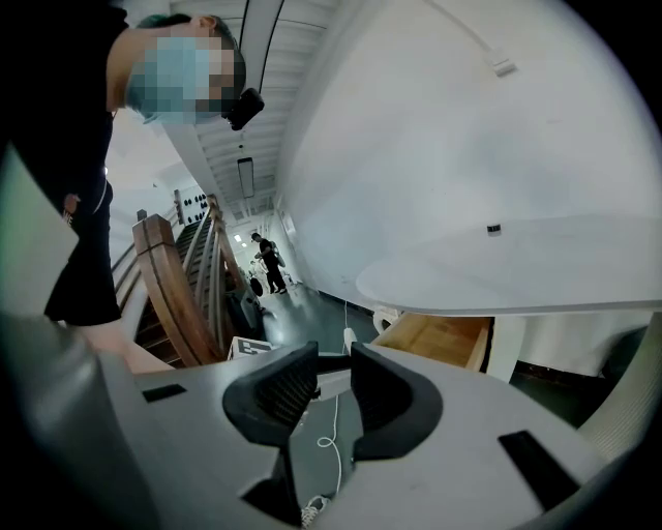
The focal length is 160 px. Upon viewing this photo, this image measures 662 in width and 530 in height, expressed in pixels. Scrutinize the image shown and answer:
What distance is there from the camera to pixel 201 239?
122.7 centimetres

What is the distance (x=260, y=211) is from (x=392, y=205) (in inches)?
157.98

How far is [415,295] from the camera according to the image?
258 millimetres

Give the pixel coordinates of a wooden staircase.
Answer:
(175, 300)

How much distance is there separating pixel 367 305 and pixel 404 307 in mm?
1367

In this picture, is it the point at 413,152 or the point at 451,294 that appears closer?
the point at 451,294

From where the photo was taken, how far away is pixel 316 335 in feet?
5.129

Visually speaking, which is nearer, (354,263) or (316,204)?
(354,263)

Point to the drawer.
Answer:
[440, 340]

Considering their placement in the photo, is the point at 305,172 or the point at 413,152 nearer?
the point at 413,152

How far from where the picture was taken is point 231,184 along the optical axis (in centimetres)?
240.0

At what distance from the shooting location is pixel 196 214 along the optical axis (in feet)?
15.052

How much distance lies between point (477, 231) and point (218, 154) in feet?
9.206

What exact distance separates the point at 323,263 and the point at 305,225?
629 mm

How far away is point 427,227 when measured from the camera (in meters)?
0.730

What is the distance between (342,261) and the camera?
1.681 m

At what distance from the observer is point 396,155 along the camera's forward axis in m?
0.709

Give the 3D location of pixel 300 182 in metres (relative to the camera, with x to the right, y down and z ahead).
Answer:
(-0.441, -1.094, 1.884)

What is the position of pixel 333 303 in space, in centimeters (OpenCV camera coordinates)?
(-0.7, 54.4, 219.5)
